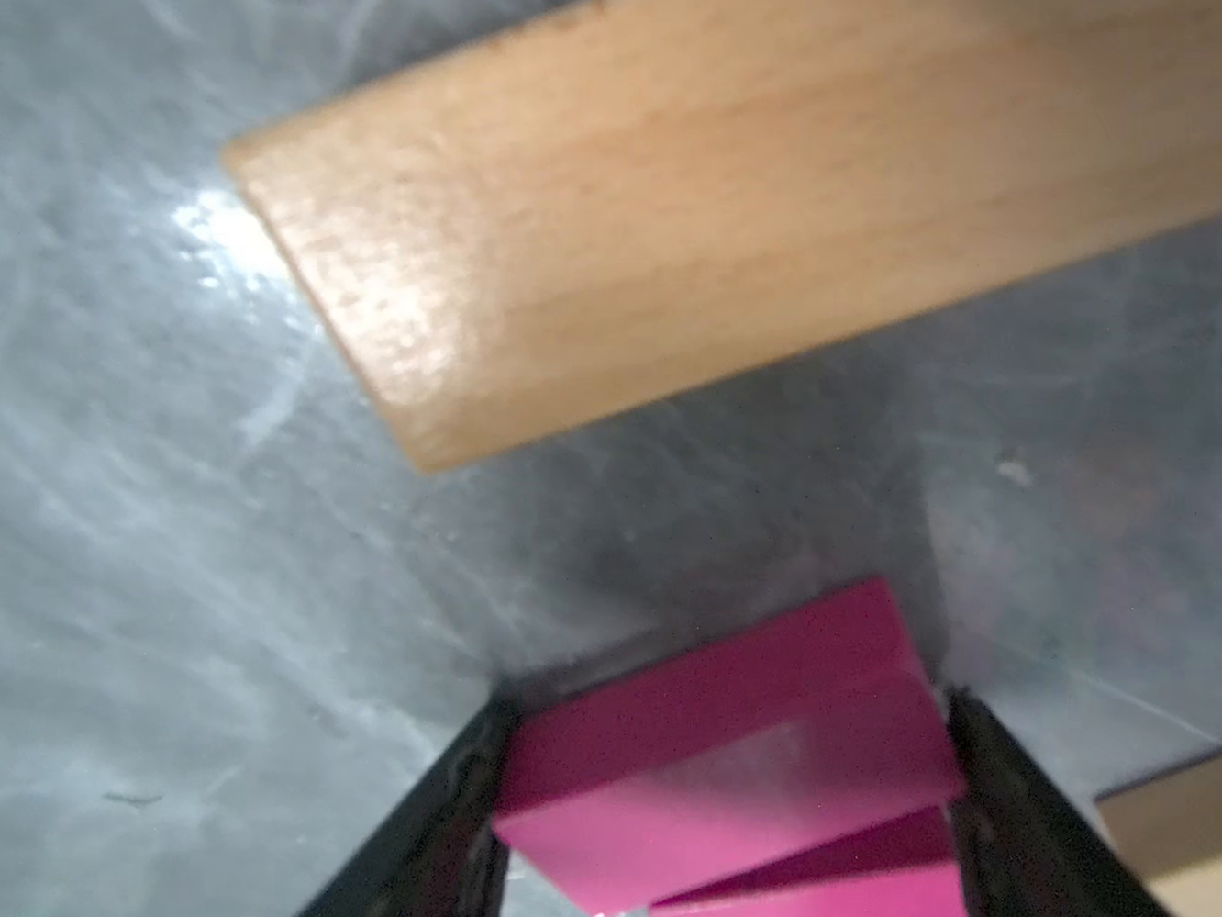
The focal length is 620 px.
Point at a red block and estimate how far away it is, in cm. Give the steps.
Pixel: (769, 743)
Edge pixels: (514, 848), (928, 682)
Span in the image = √((928 − 514)² + (848 − 682)²) = 446 px
True span ≈ 6.0 cm
Distance from the camera = focal length × true span / span in the image = 620 × 6.0 / 446 = 8.3 cm
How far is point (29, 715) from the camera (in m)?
0.086
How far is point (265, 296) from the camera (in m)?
0.063
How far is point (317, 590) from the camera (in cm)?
8.1
